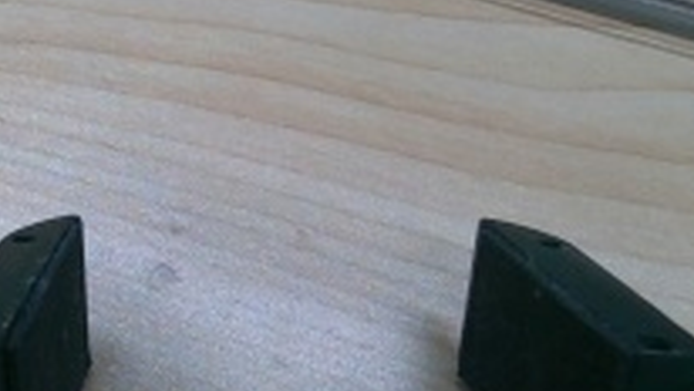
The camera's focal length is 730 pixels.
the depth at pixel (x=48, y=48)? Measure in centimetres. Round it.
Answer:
about 14 cm
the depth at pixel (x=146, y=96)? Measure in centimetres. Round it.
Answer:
about 13 cm
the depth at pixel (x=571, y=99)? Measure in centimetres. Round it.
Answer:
about 15 cm
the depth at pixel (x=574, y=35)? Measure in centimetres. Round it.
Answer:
about 15 cm
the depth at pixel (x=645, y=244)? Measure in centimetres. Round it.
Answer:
about 13 cm
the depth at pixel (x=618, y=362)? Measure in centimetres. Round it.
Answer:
about 7 cm
